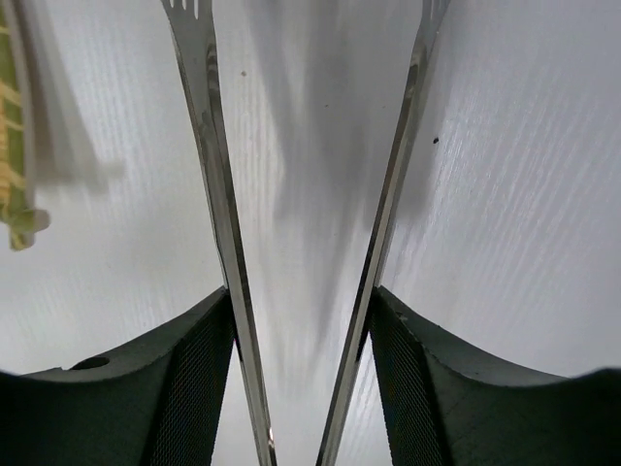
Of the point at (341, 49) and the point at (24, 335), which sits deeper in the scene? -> The point at (24, 335).
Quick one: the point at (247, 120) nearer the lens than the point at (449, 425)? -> Nope.
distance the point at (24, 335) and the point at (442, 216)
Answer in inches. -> ~10.3 in.
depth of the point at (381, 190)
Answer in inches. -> ~6.2 in.
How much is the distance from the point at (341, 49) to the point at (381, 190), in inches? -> ~2.2 in.
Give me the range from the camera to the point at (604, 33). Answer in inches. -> ~4.8 in.
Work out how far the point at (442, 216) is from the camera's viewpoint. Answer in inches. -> ~6.3 in.
